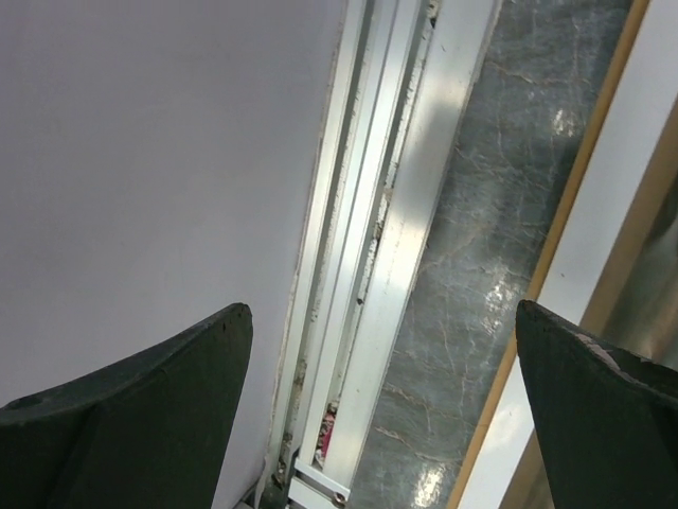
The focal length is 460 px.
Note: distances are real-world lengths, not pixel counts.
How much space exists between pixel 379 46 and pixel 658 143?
0.402 ft

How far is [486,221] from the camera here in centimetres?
17.1

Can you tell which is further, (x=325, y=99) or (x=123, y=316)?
(x=325, y=99)

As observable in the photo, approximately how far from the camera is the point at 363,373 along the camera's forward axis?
0.802 feet

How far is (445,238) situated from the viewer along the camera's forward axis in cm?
18.2

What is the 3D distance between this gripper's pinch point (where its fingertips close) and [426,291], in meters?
0.052

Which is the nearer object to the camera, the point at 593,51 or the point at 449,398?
the point at 593,51

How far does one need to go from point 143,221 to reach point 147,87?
0.154 ft

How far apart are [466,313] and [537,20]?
0.111 meters

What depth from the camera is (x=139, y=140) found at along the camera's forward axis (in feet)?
0.520

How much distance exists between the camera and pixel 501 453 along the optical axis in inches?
7.64

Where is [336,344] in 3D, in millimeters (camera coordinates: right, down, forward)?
(-1, 51, 260)

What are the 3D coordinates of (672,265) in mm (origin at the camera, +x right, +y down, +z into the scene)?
(112, 4, 142)

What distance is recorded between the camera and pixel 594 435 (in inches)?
3.43

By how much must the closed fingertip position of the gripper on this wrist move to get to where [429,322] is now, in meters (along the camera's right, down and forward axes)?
(0.026, 0.011, 0.049)

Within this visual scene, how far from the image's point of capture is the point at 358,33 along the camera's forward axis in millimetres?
220

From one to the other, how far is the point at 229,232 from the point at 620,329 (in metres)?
0.170

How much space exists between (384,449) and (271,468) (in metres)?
0.131

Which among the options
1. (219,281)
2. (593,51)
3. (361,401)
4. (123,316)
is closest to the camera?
(593,51)

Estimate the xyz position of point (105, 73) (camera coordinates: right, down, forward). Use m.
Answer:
(-0.067, -0.052, 0.140)

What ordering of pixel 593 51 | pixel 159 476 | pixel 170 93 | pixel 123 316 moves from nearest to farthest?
pixel 159 476 → pixel 593 51 → pixel 170 93 → pixel 123 316

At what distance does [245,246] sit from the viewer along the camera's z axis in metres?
0.236

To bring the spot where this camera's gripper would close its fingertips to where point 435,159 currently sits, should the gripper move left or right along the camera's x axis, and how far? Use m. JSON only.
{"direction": "right", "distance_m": 0.025}

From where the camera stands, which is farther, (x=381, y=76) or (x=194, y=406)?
(x=381, y=76)

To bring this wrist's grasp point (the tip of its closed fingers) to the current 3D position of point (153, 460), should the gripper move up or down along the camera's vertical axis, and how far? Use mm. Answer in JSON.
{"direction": "down", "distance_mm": 20}

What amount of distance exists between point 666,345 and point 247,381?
22.7cm

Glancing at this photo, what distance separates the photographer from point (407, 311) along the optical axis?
0.203 m
